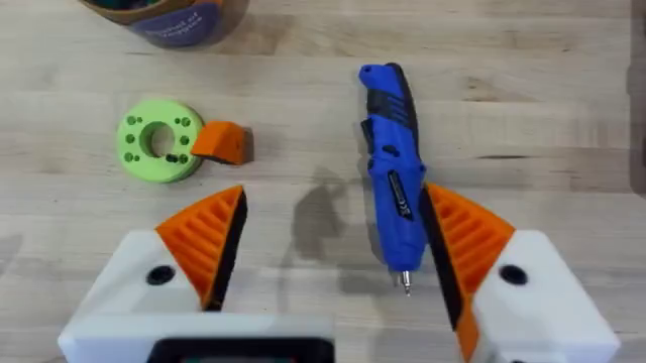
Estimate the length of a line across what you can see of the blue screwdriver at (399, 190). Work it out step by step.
True span ≈ 19.9 cm
Opposite edges: (380, 65), (412, 271)
Span in the image = sqrt((412 - 380)^2 + (271 - 65)^2) = 208 px
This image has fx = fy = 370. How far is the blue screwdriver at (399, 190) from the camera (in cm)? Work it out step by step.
Depth = focal length * true span / span in the image = 370 * 19.9 / 208 = 35.4 cm
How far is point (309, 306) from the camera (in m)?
0.383
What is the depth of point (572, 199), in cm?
37.7
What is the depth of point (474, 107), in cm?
38.8
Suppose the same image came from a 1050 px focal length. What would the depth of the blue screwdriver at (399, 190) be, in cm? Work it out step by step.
Depth = focal length * true span / span in the image = 1050 * 19.9 / 208 = 100.5 cm
